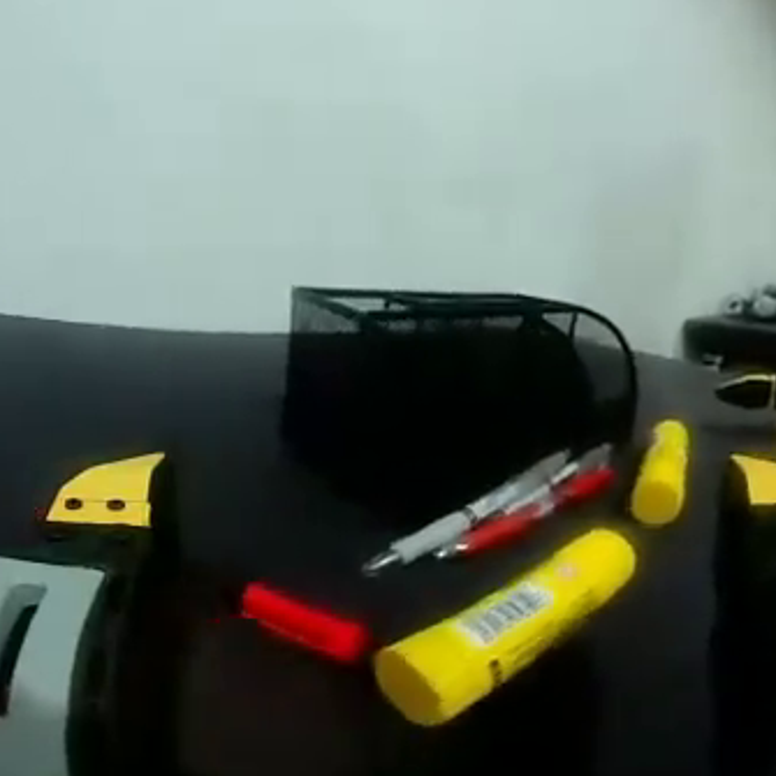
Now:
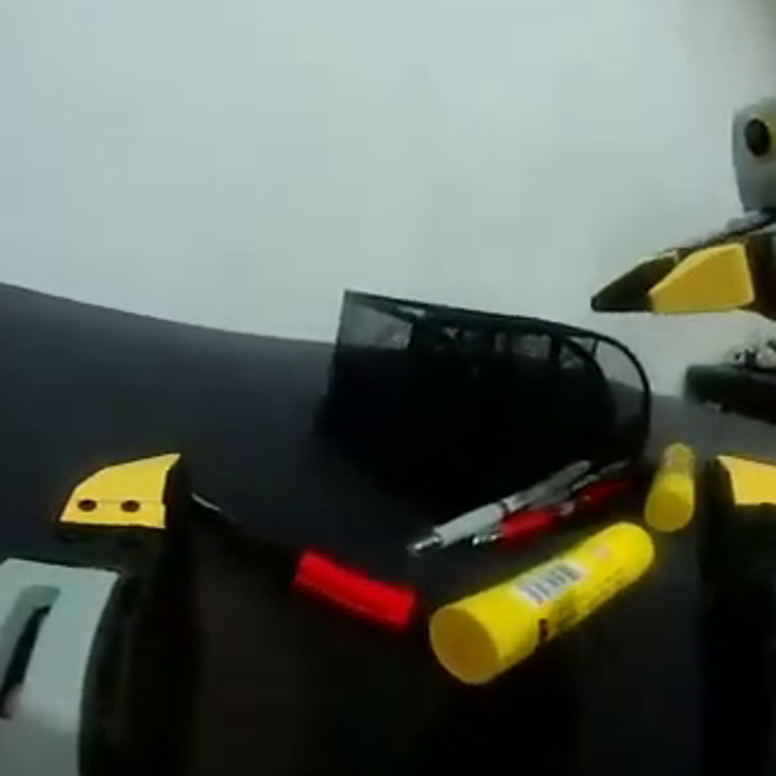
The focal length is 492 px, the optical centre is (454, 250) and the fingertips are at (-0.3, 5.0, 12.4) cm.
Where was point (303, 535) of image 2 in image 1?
[250, 563]
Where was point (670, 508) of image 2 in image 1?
[658, 499]
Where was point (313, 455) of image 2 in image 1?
[268, 465]
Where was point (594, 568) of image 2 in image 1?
[559, 591]
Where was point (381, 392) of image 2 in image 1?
[336, 393]
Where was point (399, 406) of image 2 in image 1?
[352, 410]
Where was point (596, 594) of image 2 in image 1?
[563, 619]
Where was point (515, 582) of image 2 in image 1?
[463, 617]
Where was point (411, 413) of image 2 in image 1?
[364, 417]
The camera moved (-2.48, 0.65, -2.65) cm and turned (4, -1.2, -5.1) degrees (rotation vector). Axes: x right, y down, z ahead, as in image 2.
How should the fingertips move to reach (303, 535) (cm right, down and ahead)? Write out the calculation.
Same point in image 1: (250, 563)
Lens distortion: too large to triangulate
Estimated depth ≈ 17.3 cm
Right of the camera ≈ -6.3 cm
Down from the camera ≈ 11.9 cm
From the fingertips = (right, down, depth) - fingertips = (-6.3, 11.9, 17.3) - (-0.3, 5.0, 12.4) = (-6.0, 6.9, 4.9) cm
If I closed now, would that point be between the fingertips? no
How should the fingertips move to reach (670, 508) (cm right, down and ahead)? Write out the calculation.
Same point in image 1: (658, 499)
Lens distortion: too large to triangulate
Estimated depth ≈ 22.9 cm
Right of the camera ≈ 12.1 cm
Down from the camera ≈ 14.5 cm
From the fingertips = (right, down, depth) - fingertips = (12.1, 14.5, 22.9) - (-0.3, 5.0, 12.4) = (12.4, 9.5, 10.5) cm
If I closed now, would that point be between the fingertips? no
